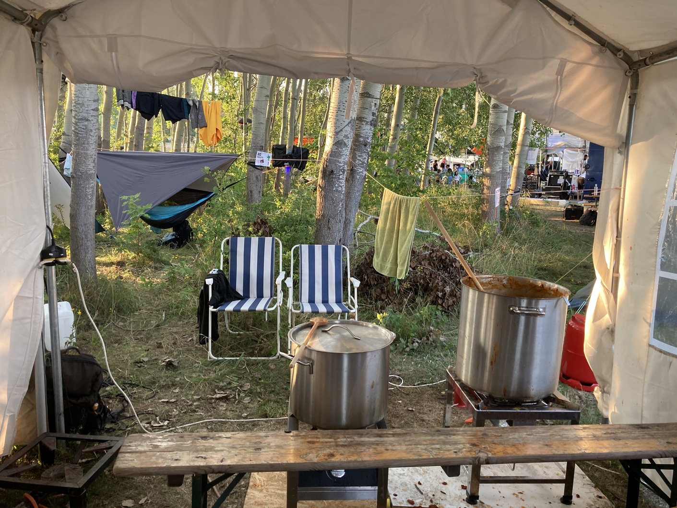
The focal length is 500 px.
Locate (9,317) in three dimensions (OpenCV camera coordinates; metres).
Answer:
(-1.67, 0.32, 2.53)

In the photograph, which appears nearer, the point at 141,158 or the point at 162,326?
the point at 162,326

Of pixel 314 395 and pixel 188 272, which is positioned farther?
pixel 188 272

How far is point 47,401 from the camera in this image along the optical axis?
304cm

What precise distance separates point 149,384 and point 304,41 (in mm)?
2831

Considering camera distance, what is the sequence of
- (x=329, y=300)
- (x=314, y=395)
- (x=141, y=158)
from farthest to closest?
(x=141, y=158) > (x=329, y=300) > (x=314, y=395)

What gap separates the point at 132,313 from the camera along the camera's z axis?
539 centimetres

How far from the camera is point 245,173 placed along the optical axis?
348 inches

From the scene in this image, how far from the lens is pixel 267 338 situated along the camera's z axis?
4773mm

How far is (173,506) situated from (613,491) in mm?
2492

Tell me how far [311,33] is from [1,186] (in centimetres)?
177

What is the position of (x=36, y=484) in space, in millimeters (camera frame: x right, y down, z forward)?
(-1423, 1088, 2354)

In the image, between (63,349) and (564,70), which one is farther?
(63,349)

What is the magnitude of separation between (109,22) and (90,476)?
232 centimetres

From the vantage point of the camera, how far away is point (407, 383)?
13.7 ft

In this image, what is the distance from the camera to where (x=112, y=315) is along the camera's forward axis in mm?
5238

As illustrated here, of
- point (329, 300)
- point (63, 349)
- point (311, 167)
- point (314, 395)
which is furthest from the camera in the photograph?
point (311, 167)

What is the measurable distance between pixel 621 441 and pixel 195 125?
977 centimetres

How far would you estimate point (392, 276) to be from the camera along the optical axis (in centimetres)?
473

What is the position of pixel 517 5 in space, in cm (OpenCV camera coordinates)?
(96, -133, 267)

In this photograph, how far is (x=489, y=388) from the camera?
2.56m

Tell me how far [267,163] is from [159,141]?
46.4 feet

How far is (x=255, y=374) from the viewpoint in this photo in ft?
13.8
